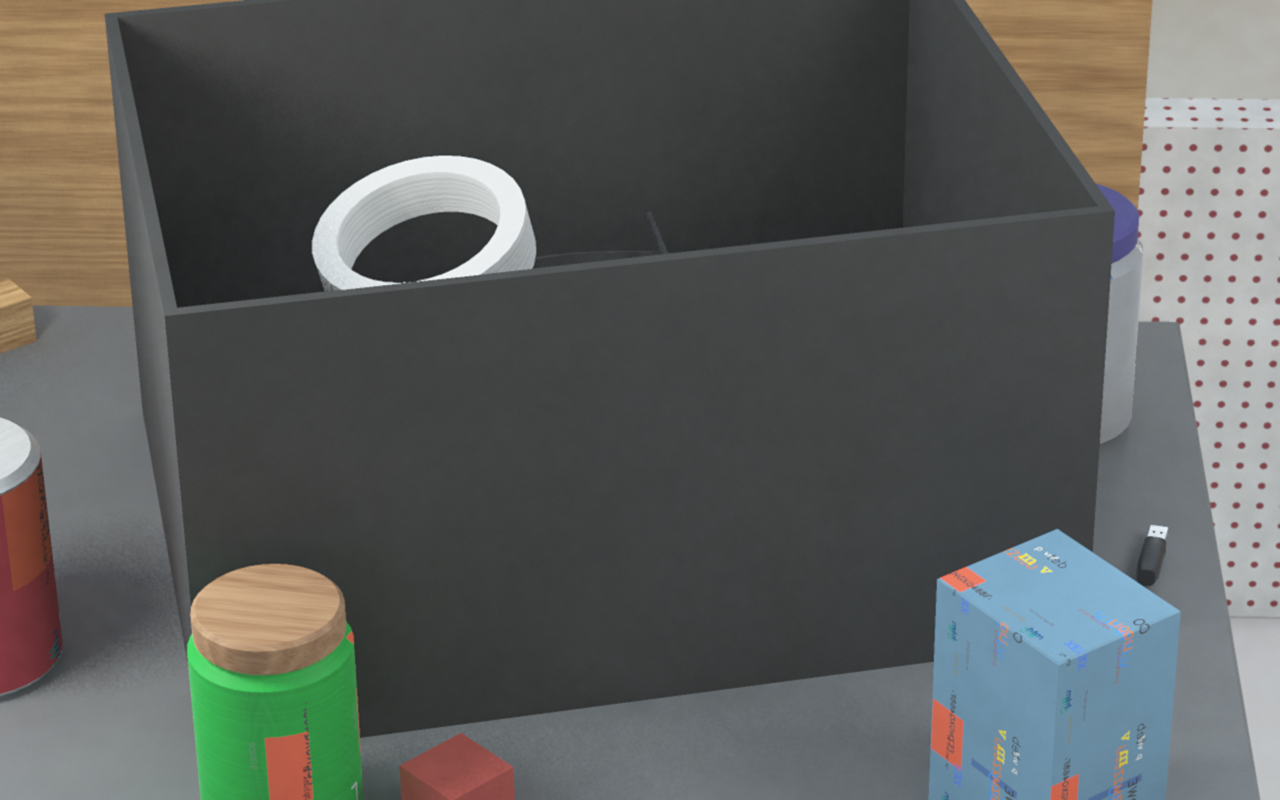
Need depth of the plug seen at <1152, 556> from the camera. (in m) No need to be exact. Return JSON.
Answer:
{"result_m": 1.6}
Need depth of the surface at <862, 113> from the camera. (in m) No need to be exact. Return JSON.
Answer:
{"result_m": 1.8}
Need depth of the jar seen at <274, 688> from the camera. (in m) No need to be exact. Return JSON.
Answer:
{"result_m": 1.4}
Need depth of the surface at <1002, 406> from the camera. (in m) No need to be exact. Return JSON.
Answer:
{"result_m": 1.5}
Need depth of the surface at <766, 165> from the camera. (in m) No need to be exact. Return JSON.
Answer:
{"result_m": 1.8}
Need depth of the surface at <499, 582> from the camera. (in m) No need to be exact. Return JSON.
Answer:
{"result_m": 1.5}
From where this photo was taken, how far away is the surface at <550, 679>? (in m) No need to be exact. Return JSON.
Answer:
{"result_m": 1.5}
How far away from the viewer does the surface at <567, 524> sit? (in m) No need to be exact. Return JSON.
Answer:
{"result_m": 1.5}
